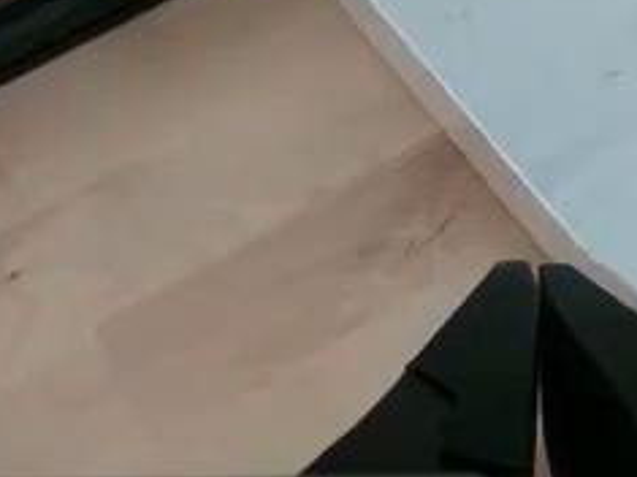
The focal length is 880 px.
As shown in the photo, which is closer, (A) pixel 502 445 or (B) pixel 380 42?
(A) pixel 502 445

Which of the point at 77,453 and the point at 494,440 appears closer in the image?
the point at 494,440

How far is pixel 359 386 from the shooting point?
28.4 cm

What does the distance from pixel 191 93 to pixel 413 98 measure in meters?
0.080

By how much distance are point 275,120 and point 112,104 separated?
5.9 cm

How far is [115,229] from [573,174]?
0.156 m

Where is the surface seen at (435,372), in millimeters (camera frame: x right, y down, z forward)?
(10, 11, 76)

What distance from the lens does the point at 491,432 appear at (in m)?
0.065

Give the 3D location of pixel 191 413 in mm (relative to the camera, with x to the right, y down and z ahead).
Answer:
(-38, 54, 291)

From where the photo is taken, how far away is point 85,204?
0.317 m

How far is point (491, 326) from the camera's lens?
0.085m

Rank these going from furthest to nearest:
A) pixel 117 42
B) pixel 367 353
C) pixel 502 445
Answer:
pixel 117 42
pixel 367 353
pixel 502 445

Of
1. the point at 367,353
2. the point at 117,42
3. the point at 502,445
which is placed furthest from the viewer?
the point at 117,42

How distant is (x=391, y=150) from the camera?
305mm

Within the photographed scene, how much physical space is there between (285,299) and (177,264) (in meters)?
0.039

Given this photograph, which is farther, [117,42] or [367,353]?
[117,42]

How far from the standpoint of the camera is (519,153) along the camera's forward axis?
0.958 ft

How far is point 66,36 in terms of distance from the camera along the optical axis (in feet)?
1.084

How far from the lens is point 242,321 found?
11.67 inches

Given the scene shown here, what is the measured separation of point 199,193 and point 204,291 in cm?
3.4

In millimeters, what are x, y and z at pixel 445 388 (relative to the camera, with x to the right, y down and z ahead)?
(11, 12, 72)

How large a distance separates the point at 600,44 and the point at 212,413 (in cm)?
18.0

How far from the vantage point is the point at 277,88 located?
31.8 centimetres
